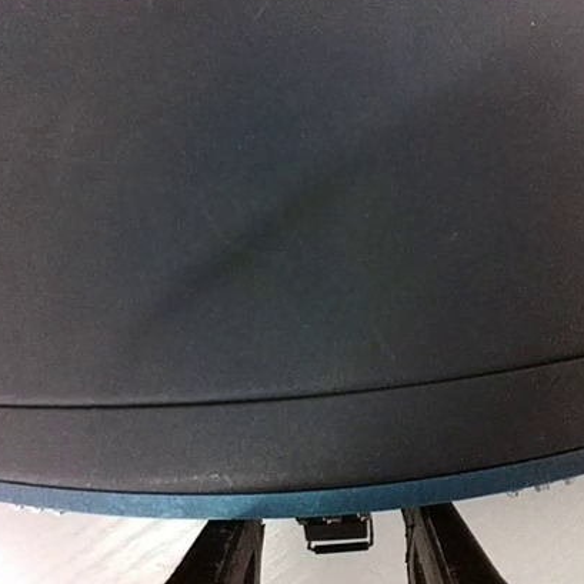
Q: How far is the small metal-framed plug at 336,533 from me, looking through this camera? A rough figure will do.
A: Roughly 80 millimetres.
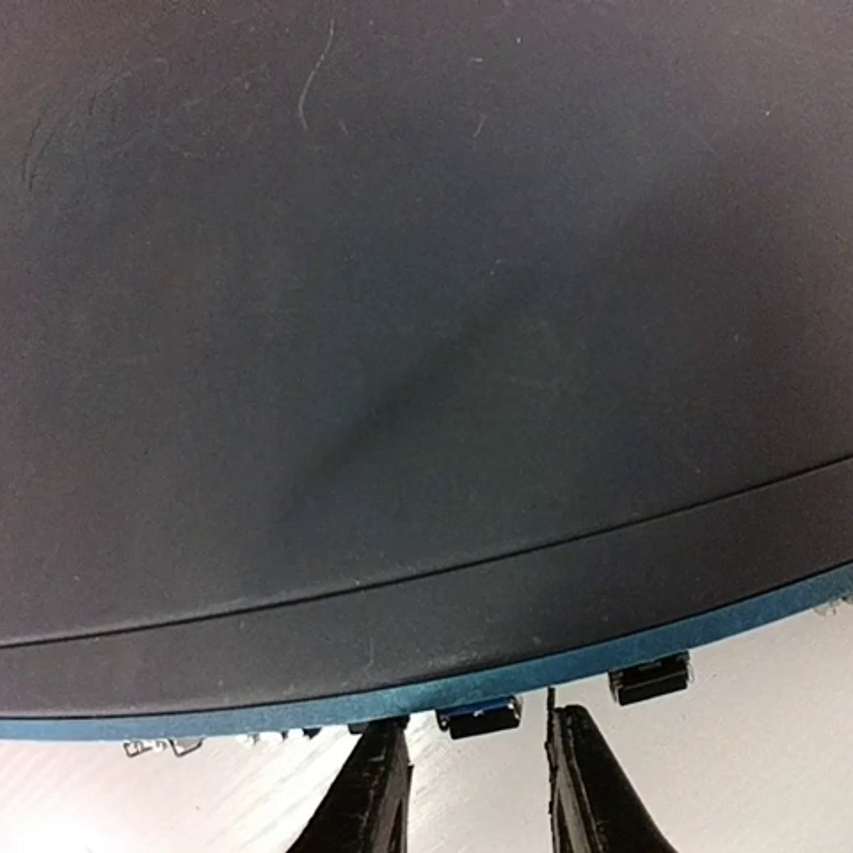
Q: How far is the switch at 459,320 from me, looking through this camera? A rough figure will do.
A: Roughly 95 millimetres.
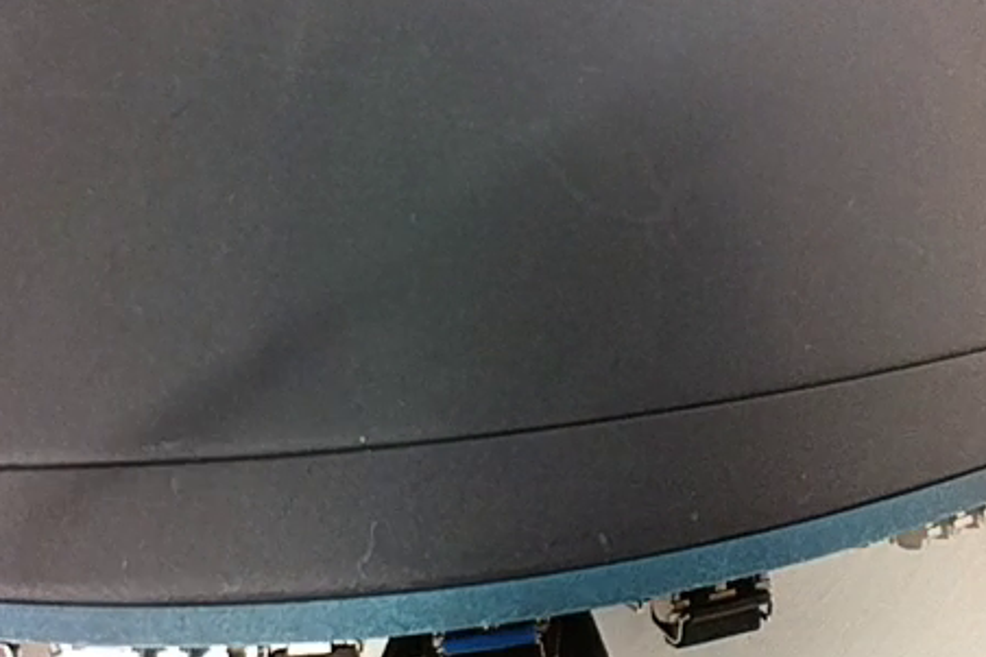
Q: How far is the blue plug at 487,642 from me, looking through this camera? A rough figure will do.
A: Roughly 79 millimetres.
